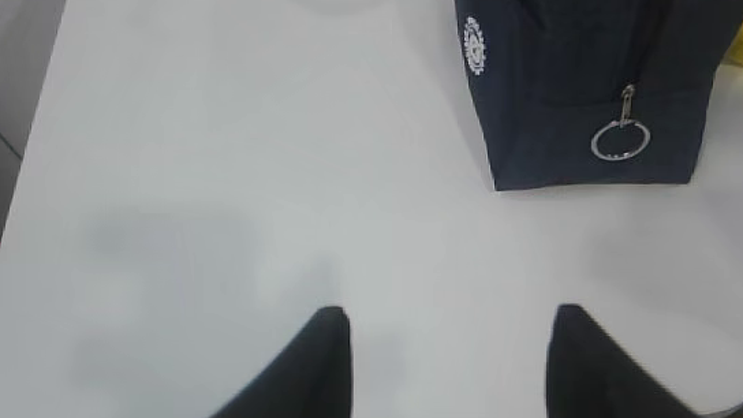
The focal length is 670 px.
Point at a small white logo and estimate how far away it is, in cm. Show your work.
Pixel: (473, 37)
Edge pixels: (475, 18), (475, 74)
Span in pixels = 74 - 18 = 56 px
Physical span: about 3.4 cm
Distance from the camera = focal length * physical span / span in pixels = 670 * 3.4 / 56 = 40.7 cm
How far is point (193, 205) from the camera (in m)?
0.422
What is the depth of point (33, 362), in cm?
36.5
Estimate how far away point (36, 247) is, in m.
0.410
